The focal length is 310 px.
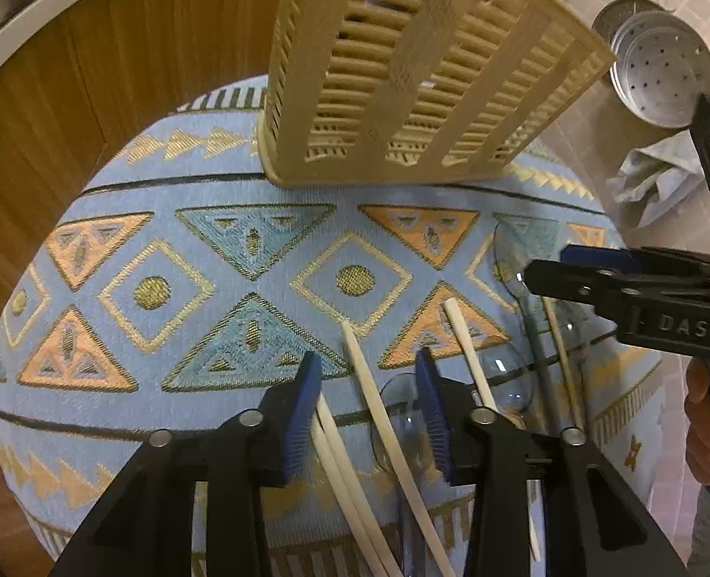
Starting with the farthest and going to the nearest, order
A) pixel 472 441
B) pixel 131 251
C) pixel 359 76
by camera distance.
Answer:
pixel 131 251 → pixel 359 76 → pixel 472 441

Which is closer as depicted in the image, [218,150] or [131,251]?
[131,251]

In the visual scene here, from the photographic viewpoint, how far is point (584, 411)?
172 millimetres

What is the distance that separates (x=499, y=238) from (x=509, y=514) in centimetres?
18.9

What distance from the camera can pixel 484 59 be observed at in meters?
0.101

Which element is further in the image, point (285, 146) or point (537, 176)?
point (537, 176)

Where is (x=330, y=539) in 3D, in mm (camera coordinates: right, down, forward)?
(-13, 117, 110)

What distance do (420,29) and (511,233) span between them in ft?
0.535

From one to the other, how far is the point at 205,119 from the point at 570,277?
235mm

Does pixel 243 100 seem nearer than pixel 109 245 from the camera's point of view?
No

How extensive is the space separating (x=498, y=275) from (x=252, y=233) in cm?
15.2

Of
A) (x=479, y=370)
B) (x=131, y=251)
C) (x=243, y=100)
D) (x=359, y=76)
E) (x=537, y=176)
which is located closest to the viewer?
(x=359, y=76)

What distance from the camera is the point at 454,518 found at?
126mm

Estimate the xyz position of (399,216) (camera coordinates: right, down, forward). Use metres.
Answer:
(0.026, -0.043, 0.180)

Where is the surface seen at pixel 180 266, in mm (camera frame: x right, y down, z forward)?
(-85, -10, 135)

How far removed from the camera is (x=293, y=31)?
0.274ft

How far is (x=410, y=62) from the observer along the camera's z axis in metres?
0.101

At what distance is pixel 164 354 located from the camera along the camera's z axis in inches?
4.72

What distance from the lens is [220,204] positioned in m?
0.151

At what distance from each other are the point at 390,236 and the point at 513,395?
120mm

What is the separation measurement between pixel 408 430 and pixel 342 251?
0.097 m

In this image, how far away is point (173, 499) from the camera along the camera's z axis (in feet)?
0.182

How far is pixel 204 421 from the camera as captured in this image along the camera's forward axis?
116 millimetres
